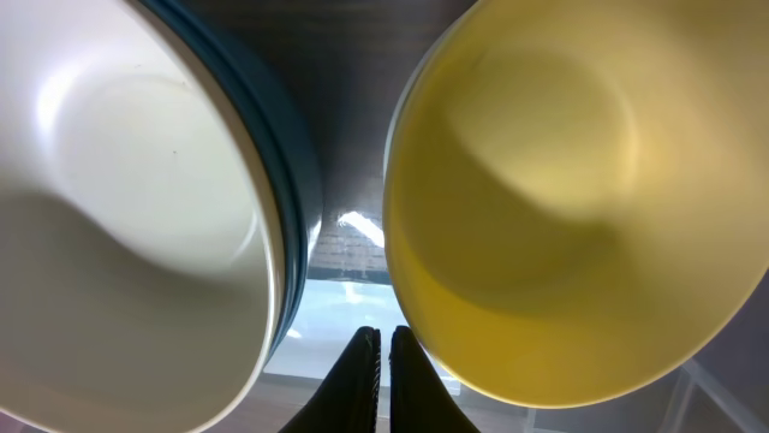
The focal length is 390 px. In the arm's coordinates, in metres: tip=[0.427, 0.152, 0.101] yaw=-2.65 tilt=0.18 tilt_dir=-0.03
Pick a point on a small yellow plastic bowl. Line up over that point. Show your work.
Small yellow plastic bowl: at (578, 188)
Spot straight below the gripper: (405, 256)
Error right in the image ≈ 0.066 m
Error up in the image ≈ 0.024 m
Image right, in the arm's axes = (cos(yaw), sin(yaw)) = (cos(-2.65), sin(-2.65)) = (-0.882, -0.472)
Image up, in the arm's axes = (-sin(yaw), cos(yaw)) = (0.472, -0.882)
Move = error right · image right + error up · image up = 0.066 · (-0.882, -0.472) + 0.024 · (0.472, -0.882) = (-0.047, -0.052) m
New position = tip + move = (0.427, 0.152) + (-0.047, -0.052) = (0.380, 0.100) m
Length of the move = √((-0.047)² + (-0.052)²) = 0.070 m
Lined up already (within 0.02 m)? 0.070 ≥ 0.02, so no
